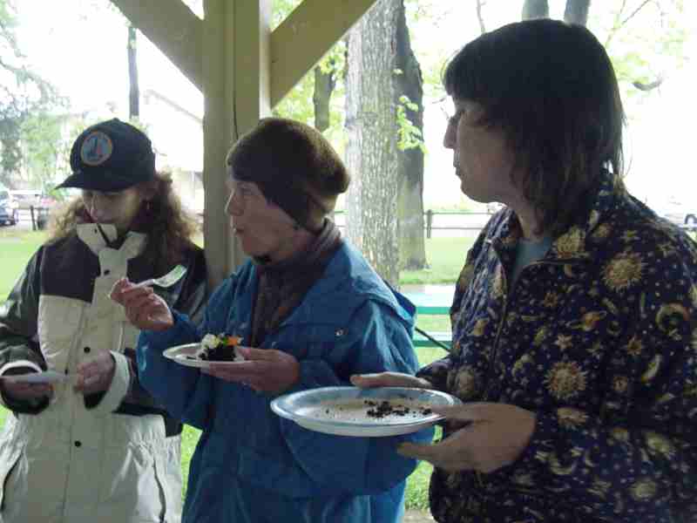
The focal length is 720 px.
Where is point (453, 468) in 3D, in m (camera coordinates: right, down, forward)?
(0.15, 0.30, 1.03)

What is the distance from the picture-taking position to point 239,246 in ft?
7.16

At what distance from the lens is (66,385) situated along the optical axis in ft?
6.50

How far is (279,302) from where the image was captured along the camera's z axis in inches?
66.7

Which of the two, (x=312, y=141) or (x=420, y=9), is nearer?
(x=312, y=141)

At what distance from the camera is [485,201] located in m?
1.20

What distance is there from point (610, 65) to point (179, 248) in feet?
4.59

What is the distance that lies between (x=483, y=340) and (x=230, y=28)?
137cm

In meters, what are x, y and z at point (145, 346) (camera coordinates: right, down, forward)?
(-0.50, 0.21, 1.77)

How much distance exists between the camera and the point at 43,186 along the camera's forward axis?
3.93 meters

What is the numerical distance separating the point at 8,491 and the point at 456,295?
4.61ft

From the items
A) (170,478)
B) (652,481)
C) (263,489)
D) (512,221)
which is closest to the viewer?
(652,481)

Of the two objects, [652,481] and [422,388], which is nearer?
[652,481]

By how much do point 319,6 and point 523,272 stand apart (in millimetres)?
1268

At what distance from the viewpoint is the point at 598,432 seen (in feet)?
3.16

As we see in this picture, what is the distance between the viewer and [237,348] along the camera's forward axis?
151 centimetres

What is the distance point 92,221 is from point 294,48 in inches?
31.4

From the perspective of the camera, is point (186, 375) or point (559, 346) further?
point (186, 375)

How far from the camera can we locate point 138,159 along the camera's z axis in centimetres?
208

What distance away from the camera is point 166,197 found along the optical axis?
216 centimetres

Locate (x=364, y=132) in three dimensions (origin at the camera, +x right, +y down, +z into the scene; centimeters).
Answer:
(12, -94, 518)

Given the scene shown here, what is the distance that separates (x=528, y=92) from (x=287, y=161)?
741 mm

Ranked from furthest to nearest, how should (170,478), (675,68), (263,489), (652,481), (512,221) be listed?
(675,68), (170,478), (263,489), (512,221), (652,481)
